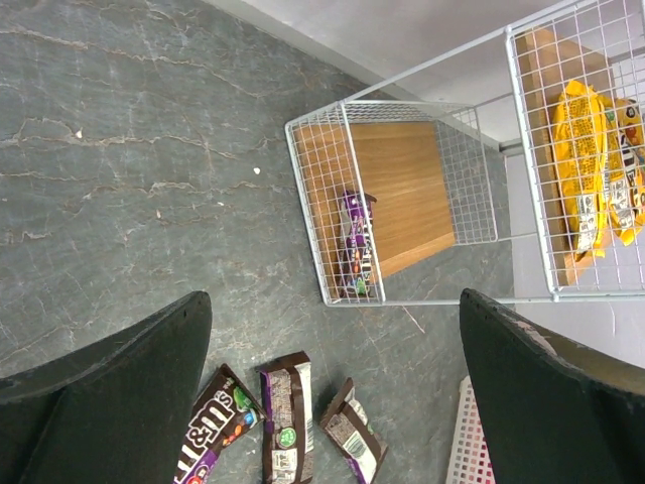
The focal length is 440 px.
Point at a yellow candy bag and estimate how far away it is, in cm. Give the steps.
Location: (578, 138)
Endpoints: (576, 80), (585, 253)
Span in the image = √((585 - 576)² + (253 - 80)²) = 173 px
Physical span ≈ 11.9 cm
Distance = focal length · physical span / span in the image = 440 · 11.9 / 173 = 30.3 cm
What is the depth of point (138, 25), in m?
0.35
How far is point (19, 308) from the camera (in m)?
0.28
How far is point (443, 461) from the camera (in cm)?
63.3
